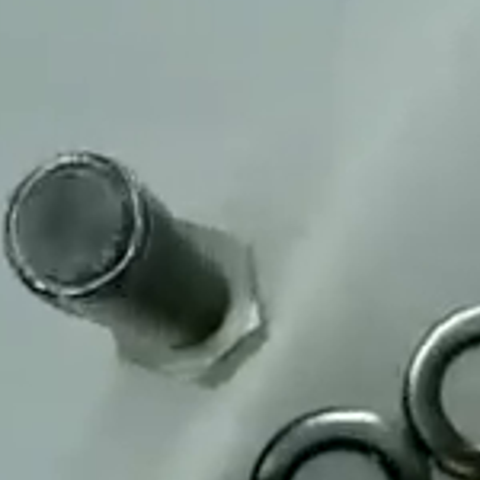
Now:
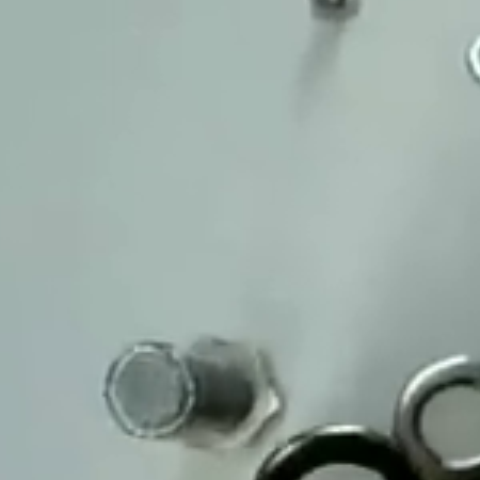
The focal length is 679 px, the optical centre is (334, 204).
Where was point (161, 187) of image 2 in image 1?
[160, 36]
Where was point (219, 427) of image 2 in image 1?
[175, 337]
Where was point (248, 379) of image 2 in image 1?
[225, 276]
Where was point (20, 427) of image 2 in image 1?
out of view
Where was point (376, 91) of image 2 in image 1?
out of view
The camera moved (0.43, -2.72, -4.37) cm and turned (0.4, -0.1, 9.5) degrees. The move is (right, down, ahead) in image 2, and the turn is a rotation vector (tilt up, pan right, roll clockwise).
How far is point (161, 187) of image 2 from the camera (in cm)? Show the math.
In image 1: (160, 36)
Lens distortion: too large to triangulate
Depth ≈ 20.4 cm
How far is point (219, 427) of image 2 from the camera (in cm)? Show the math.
In image 1: (175, 337)
Lens distortion: too large to triangulate
Depth ≈ 15.4 cm
